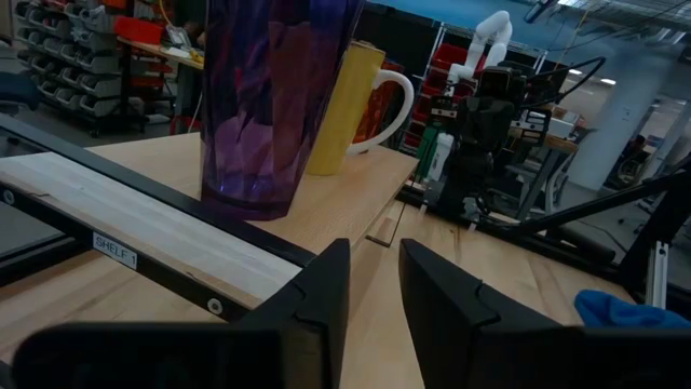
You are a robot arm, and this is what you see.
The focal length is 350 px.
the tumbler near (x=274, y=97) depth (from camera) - 0.6 ft
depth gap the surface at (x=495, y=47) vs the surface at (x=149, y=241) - 6.3 ft
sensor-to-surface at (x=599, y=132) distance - 14.6 ft
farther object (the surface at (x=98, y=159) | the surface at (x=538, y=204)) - the surface at (x=538, y=204)
